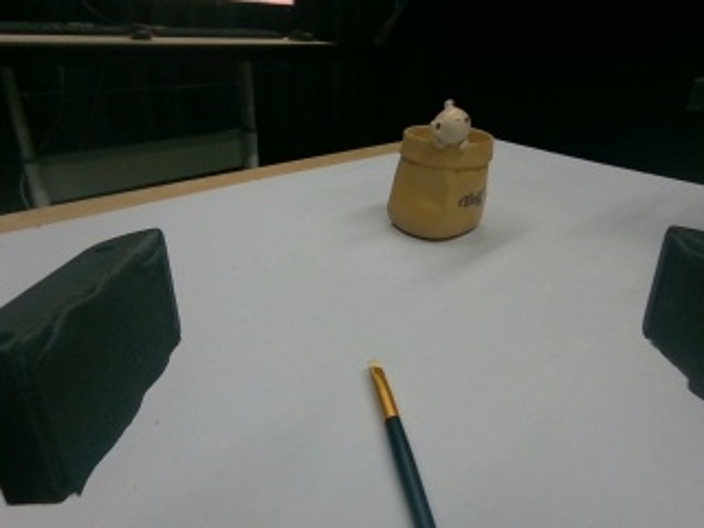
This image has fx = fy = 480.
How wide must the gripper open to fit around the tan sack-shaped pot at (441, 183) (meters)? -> The tan sack-shaped pot at (441, 183): about 0.073 m.
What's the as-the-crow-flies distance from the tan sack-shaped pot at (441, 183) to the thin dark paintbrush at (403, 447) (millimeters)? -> The distance is about 224 mm.
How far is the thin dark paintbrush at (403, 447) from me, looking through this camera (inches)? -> About 7.5 in.
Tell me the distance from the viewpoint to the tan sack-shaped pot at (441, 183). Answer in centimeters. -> The camera is 36.5 cm from the tan sack-shaped pot at (441, 183).
